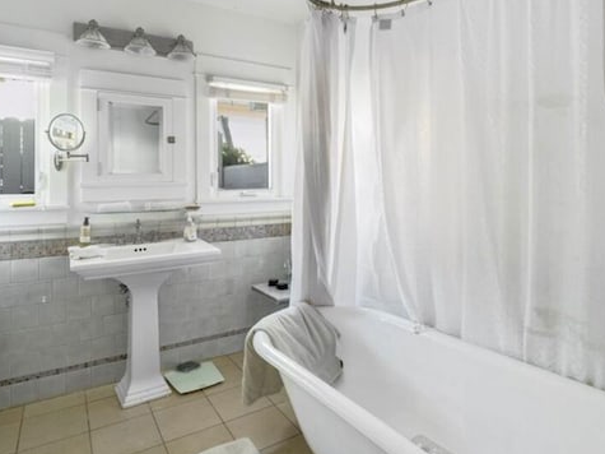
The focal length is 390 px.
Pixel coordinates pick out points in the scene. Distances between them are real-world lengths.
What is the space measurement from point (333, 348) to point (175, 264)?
1082 mm

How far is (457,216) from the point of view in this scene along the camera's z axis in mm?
1807

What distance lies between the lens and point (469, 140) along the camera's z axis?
170cm

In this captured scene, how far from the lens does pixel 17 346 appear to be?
8.19 feet

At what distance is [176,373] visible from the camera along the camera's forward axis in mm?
2866

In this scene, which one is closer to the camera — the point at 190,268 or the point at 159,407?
the point at 159,407

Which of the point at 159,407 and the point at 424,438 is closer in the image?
the point at 424,438

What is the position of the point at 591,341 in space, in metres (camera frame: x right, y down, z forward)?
(1.05, 0.41, 1.42)

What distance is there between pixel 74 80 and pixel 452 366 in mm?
2780

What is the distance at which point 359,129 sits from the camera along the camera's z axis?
225 centimetres

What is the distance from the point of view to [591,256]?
54.6 inches

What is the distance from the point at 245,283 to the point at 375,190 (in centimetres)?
148

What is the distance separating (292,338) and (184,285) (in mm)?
1251

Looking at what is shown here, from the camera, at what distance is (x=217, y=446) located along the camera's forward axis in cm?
211

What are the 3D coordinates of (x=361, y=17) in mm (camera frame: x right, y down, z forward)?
(341, -1215, 2187)

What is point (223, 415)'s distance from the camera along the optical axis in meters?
2.39

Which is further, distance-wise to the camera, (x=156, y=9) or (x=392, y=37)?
(x=156, y=9)

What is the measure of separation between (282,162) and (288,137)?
0.22 m

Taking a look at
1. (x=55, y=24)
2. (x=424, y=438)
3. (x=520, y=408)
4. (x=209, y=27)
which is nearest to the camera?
(x=520, y=408)

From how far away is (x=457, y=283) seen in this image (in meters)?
1.87

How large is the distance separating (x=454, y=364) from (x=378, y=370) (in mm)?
441

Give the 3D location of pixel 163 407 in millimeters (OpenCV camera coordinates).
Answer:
(-836, 1084, 2475)

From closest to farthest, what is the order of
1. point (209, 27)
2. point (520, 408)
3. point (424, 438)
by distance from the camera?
point (520, 408) → point (424, 438) → point (209, 27)
